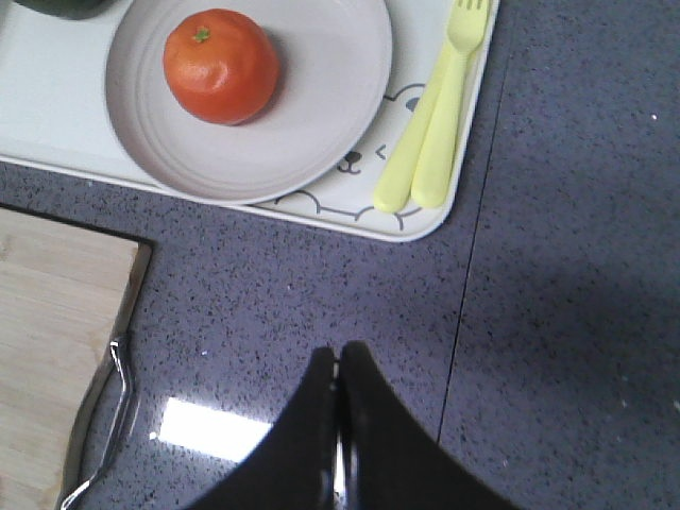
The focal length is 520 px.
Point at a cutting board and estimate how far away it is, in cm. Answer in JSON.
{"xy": [69, 278], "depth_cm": 35.0}
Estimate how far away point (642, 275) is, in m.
0.309
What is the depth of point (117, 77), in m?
0.369
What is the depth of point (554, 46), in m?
0.347
